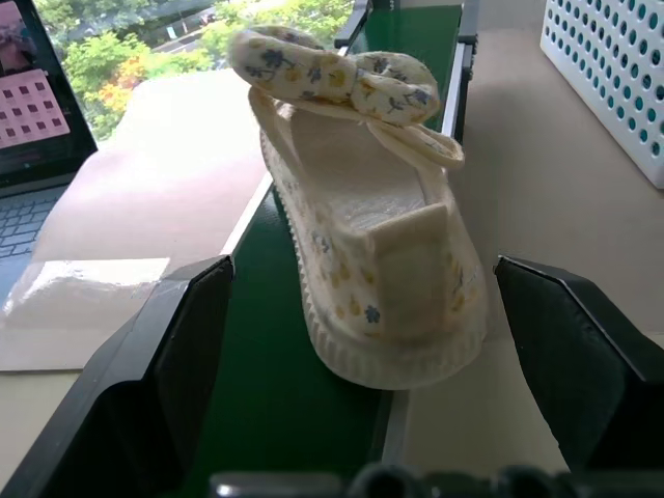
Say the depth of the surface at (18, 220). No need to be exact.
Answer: approximately 380 mm
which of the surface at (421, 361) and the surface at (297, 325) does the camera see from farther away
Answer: the surface at (297, 325)
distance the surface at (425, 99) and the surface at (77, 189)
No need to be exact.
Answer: approximately 330 mm
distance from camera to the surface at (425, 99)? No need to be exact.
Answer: approximately 110 mm
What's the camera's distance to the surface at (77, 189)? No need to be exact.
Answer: approximately 339 mm
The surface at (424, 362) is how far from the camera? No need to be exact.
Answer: approximately 112 mm
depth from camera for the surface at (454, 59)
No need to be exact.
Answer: approximately 279 mm
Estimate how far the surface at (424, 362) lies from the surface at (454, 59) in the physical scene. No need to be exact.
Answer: approximately 240 mm
